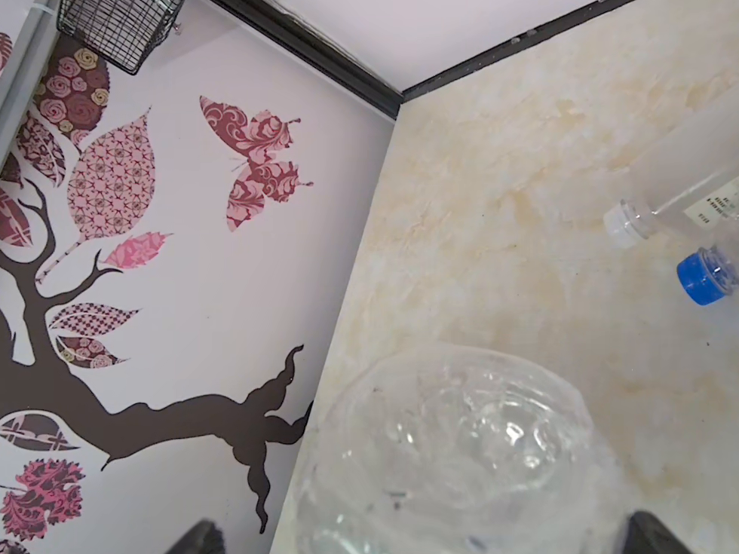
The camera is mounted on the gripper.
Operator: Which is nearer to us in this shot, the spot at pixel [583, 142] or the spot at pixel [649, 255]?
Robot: spot at pixel [649, 255]
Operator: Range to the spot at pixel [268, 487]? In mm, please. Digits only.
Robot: 779
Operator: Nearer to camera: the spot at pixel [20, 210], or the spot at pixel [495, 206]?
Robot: spot at pixel [495, 206]
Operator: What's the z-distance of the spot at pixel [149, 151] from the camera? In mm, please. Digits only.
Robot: 685
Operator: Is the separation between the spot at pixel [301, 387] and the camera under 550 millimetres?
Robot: No.
